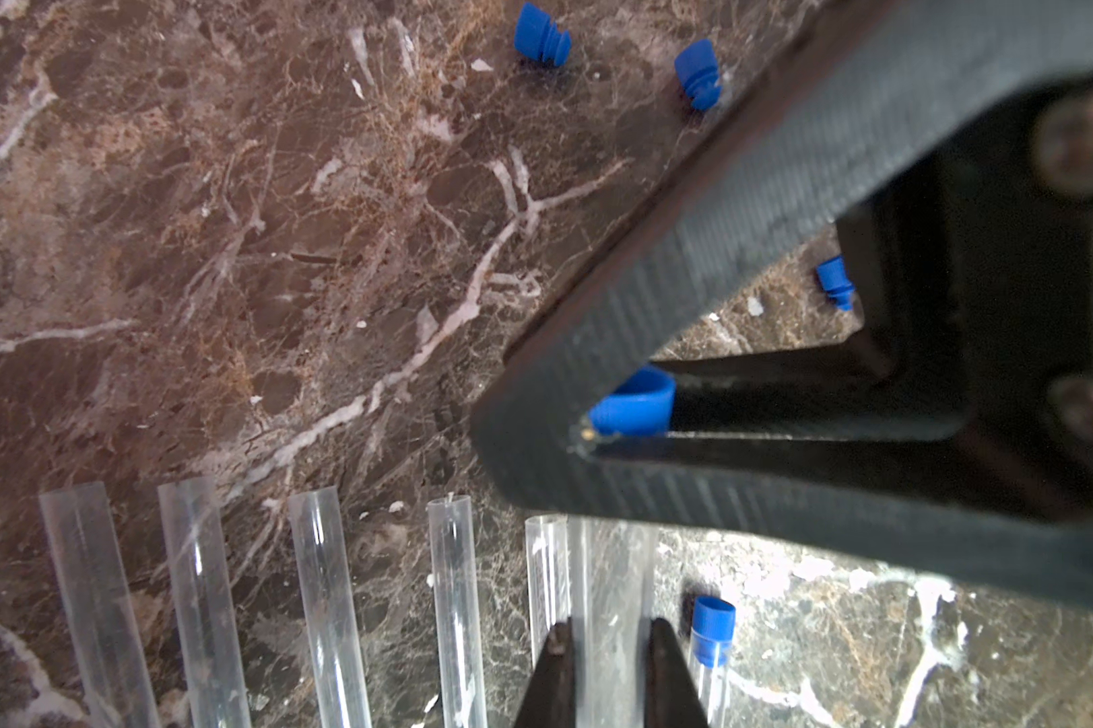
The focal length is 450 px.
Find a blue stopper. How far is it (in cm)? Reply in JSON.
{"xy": [541, 42], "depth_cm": 17.4}
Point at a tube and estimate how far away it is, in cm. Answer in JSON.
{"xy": [190, 507], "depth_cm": 16.5}
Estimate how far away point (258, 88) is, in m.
0.176
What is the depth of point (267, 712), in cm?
16.2
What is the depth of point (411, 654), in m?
0.168
